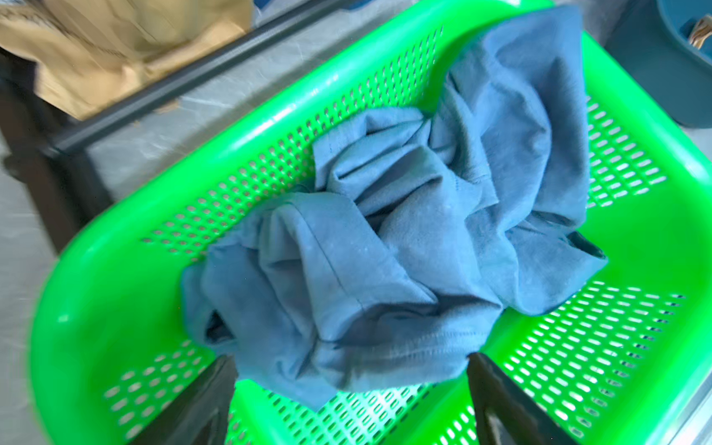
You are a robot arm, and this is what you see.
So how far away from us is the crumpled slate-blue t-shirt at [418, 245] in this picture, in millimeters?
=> 157 mm
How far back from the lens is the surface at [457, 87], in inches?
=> 8.0 in
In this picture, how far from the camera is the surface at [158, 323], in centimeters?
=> 18.8 cm
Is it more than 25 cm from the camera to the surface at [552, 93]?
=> no
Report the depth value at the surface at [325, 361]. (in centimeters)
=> 17.9 cm
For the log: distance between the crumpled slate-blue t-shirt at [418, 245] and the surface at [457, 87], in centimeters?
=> 12.2 cm
